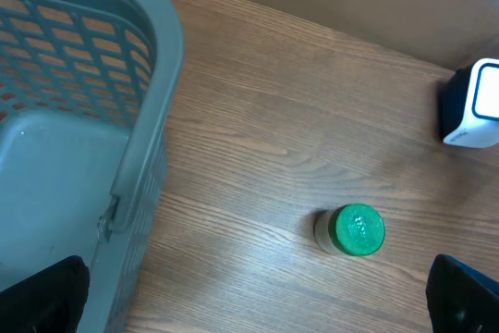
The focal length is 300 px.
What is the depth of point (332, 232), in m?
0.38
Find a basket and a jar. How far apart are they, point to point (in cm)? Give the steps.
Basket: at (63, 84), depth ≈ 34.7 cm
Jar: at (350, 230), depth ≈ 37.2 cm
Gap in the image plane ≈ 38.5 cm
Depth gap = 37.2 - 34.7 = 2.5 cm
Distance = √(gap in the image plane² + depth gap²) = √(38.5² + 2.5²) = 38.6 cm
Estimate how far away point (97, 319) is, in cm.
17.0
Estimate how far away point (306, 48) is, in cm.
53.3
